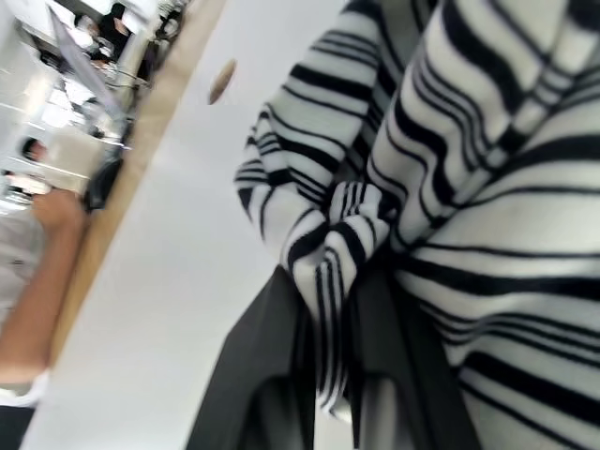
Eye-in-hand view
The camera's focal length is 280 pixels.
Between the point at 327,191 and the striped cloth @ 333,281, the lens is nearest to the striped cloth @ 333,281.
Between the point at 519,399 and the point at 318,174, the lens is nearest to the point at 519,399.
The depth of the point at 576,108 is 0.063 m.
